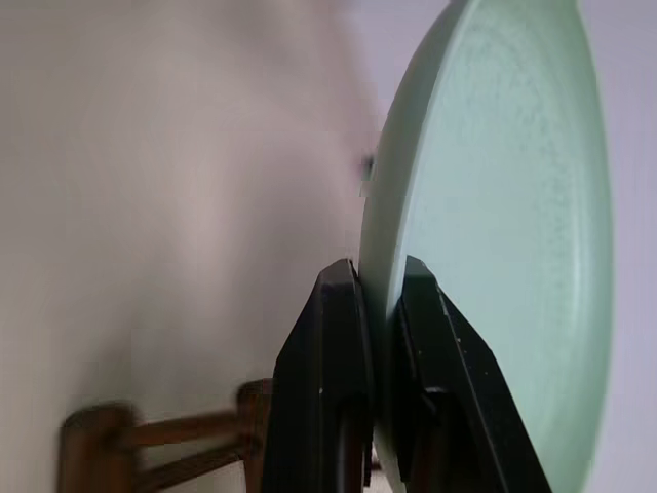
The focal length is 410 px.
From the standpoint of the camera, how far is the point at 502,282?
15.7 cm

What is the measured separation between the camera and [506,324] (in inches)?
6.31

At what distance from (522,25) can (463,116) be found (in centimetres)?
4.9

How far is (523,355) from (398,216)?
0.430ft

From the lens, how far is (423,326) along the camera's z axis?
66mm

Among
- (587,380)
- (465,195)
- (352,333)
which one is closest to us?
(352,333)

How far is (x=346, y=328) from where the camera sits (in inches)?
2.61

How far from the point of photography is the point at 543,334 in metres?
0.181

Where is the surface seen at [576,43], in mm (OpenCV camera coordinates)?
(101, -80, 159)

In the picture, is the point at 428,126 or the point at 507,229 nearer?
the point at 428,126

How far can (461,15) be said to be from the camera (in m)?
0.083

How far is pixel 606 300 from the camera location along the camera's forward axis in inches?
7.91

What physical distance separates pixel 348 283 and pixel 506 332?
114mm

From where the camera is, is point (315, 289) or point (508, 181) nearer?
point (315, 289)

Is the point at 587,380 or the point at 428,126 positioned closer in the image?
the point at 428,126

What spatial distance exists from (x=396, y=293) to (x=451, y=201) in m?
0.065

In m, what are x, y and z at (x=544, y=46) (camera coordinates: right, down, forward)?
(0.086, -0.077, 0.156)

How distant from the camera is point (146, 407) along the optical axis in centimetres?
19.4

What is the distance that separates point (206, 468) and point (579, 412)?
176 mm

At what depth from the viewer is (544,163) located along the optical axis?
0.176 metres

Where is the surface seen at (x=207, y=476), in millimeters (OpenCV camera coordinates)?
(-57, 115, 200)

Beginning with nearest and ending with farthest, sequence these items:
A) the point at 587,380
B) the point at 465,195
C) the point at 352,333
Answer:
1. the point at 352,333
2. the point at 465,195
3. the point at 587,380

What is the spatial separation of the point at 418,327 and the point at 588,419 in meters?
0.162
